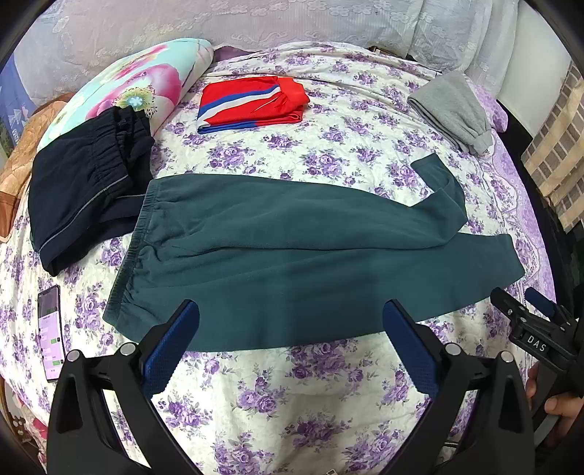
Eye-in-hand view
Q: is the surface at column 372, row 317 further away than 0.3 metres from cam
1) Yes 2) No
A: 2
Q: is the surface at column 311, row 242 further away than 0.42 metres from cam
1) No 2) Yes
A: 1
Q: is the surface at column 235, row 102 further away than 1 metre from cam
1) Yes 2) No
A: 2
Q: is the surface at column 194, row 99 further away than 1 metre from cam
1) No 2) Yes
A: 1
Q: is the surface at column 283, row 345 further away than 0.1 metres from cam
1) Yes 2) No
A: 1
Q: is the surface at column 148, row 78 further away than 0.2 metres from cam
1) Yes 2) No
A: 1
